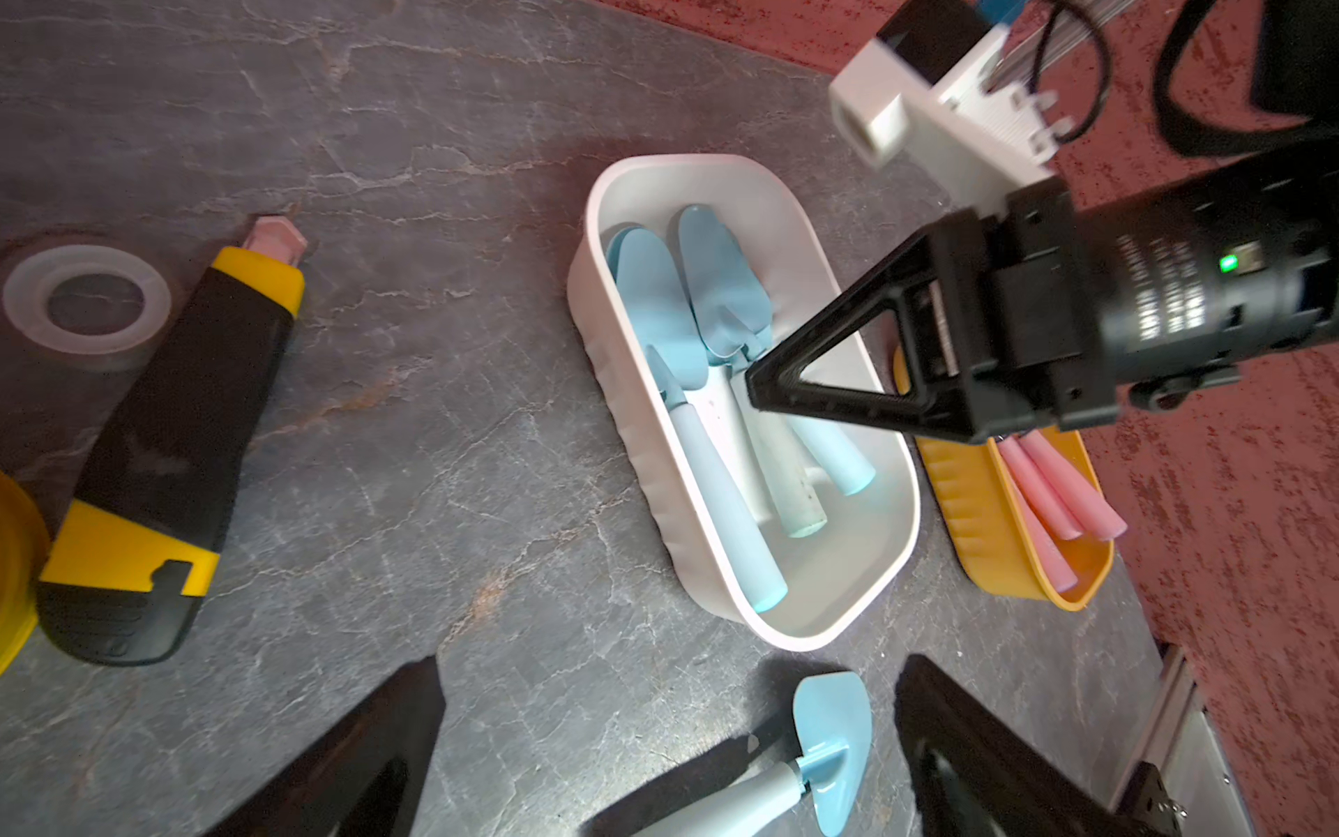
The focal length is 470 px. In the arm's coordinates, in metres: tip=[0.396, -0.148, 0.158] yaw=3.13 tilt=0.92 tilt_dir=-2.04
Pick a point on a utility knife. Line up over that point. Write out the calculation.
Utility knife: pixel (167, 450)
Where the gripper would land: (503, 629)
Offset right in the image: about -0.122 m
Offset up in the image: about 0.059 m
Image right, in the arm's axes = (cos(yaw), sin(yaw)) = (cos(3.13), sin(3.13)) = (-1.000, 0.012)
Image up, in the arm's axes = (-sin(yaw), cos(yaw)) = (-0.012, -1.000)
Move = offset right * image right + offset up * image up = -0.122 * (-1.000, 0.012) + 0.059 * (-0.012, -1.000) = (0.121, -0.060) m
New position = tip + move = (0.396, -0.148) + (0.121, -0.060) = (0.517, -0.208) m
Length of the move = sqrt(0.121^2 + (-0.060)^2) = 0.135 m
Lined up already (within 0.02 m)? 0.135 >= 0.02, so no
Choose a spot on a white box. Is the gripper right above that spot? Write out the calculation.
White box: pixel (630, 434)
Where the gripper would land: (503, 629)
Offset right in the image: about 0.051 m
Offset up in the image: about 0.088 m
Image right, in the arm's axes = (cos(yaw), sin(yaw)) = (cos(3.13), sin(3.13)) = (-1.000, 0.012)
Image up, in the arm's axes = (-sin(yaw), cos(yaw)) = (-0.012, -1.000)
Move = offset right * image right + offset up * image up = 0.051 * (-1.000, 0.012) + 0.088 * (-0.012, -1.000) = (-0.052, -0.087) m
New position = tip + move = (0.396, -0.148) + (-0.052, -0.087) = (0.344, -0.235) m
Length of the move = sqrt((-0.052)^2 + (-0.087)^2) = 0.101 m
Lined up (within 0.02 m)? 0.101 >= 0.02, so no
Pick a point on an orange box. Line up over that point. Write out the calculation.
Orange box: pixel (963, 507)
Where the gripper would land: (503, 629)
Offset right in the image: about 0.353 m
Offset up in the image: about 0.072 m
Image right, in the arm's axes = (cos(yaw), sin(yaw)) = (cos(3.13), sin(3.13)) = (-1.000, 0.012)
Image up, in the arm's axes = (-sin(yaw), cos(yaw)) = (-0.012, -1.000)
Move = offset right * image right + offset up * image up = 0.353 * (-1.000, 0.012) + 0.072 * (-0.012, -1.000) = (-0.354, -0.068) m
New position = tip + move = (0.396, -0.148) + (-0.354, -0.068) = (0.042, -0.216) m
Length of the move = sqrt((-0.354)^2 + (-0.068)^2) = 0.360 m
Lined up already (within 0.02 m)? 0.360 >= 0.02, so no
